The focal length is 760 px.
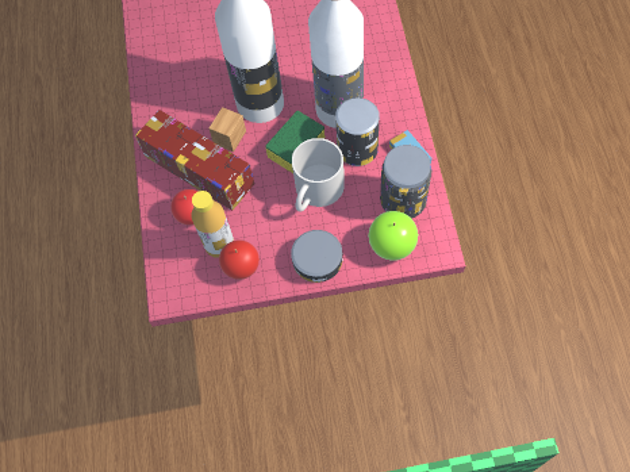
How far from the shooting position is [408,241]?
1.24 m

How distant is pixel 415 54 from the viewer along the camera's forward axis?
2.60m

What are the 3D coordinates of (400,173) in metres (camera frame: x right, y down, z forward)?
(0.138, -0.100, 1.224)

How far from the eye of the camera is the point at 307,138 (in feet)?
4.47

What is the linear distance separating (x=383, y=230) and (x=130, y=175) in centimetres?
139.8

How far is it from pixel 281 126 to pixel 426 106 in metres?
1.19

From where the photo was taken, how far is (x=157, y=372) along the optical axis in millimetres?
2162

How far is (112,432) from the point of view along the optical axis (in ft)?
6.88

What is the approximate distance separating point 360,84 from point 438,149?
1147 millimetres

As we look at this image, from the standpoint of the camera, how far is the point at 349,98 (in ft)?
4.38

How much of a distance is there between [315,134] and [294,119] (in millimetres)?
50

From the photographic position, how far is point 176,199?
1.30 metres

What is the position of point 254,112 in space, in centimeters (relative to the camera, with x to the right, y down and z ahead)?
(-10.7, -22.1, 139.9)

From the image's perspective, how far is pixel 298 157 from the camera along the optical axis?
1.32m

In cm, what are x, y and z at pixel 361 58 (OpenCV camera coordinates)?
(7.8, -29.3, 127.4)

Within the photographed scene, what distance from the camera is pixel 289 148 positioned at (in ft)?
4.45

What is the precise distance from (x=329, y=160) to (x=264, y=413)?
0.98 meters
